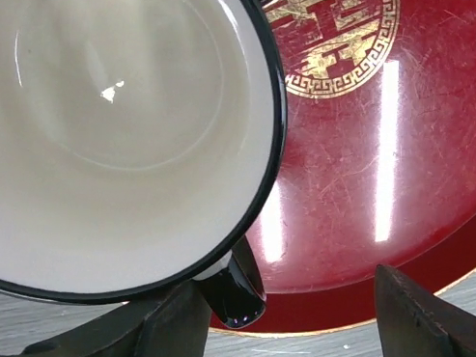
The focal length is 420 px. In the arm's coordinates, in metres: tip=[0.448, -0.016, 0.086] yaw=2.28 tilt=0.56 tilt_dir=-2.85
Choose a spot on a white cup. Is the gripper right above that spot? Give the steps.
White cup: pixel (83, 130)
Spot straight below the gripper: (261, 209)
Offset right in the picture: about -0.067 m
Offset up in the picture: about 0.047 m
Picture right, in the arm's axes = (cos(yaw), sin(yaw)) = (cos(2.28), sin(2.28)) = (-0.651, 0.759)
Picture up, in the arm's axes = (-sin(yaw), cos(yaw)) = (-0.759, -0.651)
Move = offset right * picture right + offset up * picture up = -0.067 * (-0.651, 0.759) + 0.047 * (-0.759, -0.651) = (0.008, -0.081) m
New position = tip + move = (0.448, -0.016) + (0.008, -0.081) = (0.456, -0.097) m
Length of the move = sqrt(0.008^2 + (-0.081)^2) = 0.081 m
Lined up (within 0.02 m)? 0.081 >= 0.02, so no
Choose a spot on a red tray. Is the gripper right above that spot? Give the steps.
Red tray: pixel (469, 130)
Spot straight below the gripper: (261, 209)
Offset right in the picture: about 0.110 m
Offset up in the picture: about 0.036 m
Picture right, in the arm's axes = (cos(yaw), sin(yaw)) = (cos(2.28), sin(2.28)) = (-0.651, 0.759)
Picture up, in the arm's axes = (-sin(yaw), cos(yaw)) = (-0.759, -0.651)
Move = offset right * picture right + offset up * picture up = 0.110 * (-0.651, 0.759) + 0.036 * (-0.759, -0.651) = (-0.099, 0.060) m
New position = tip + move = (0.448, -0.016) + (-0.099, 0.060) = (0.349, 0.044) m
Length of the move = sqrt((-0.099)^2 + 0.060^2) = 0.116 m
Lined up (within 0.02 m)? 0.116 >= 0.02, so no
